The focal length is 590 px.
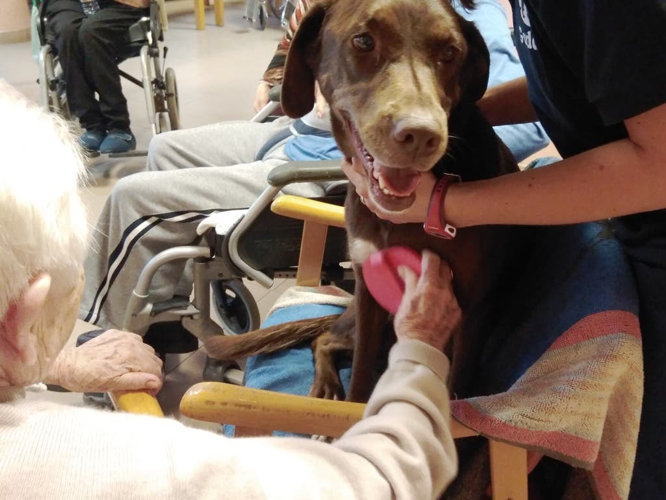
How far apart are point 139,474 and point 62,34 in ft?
10.7

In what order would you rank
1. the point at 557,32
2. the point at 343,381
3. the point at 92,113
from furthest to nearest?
the point at 92,113
the point at 343,381
the point at 557,32

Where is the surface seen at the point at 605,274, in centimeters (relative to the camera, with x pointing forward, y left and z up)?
(91, -42, -4)

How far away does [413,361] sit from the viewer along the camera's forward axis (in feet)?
2.68

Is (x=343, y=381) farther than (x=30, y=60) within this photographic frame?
No

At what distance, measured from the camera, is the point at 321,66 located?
1132 millimetres

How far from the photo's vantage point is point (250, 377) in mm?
1326

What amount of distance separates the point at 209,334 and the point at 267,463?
1293mm

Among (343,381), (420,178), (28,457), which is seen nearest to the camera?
(28,457)

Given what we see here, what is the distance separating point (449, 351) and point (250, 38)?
5.98m

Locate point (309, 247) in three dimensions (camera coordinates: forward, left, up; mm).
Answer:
(1560, 63, 6)

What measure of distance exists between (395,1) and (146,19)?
8.51 ft

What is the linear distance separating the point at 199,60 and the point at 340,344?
192 inches

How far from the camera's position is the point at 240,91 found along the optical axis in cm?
469

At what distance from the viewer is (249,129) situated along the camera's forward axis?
2.17 m

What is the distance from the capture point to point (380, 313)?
3.99ft

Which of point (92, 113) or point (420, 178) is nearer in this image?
point (420, 178)

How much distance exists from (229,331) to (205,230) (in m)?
0.53

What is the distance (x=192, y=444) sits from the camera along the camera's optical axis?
57 cm

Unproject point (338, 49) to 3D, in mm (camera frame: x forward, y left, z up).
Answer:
(1054, -10, 361)

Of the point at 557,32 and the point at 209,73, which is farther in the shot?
the point at 209,73

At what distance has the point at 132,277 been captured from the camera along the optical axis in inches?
71.0

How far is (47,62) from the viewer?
125 inches
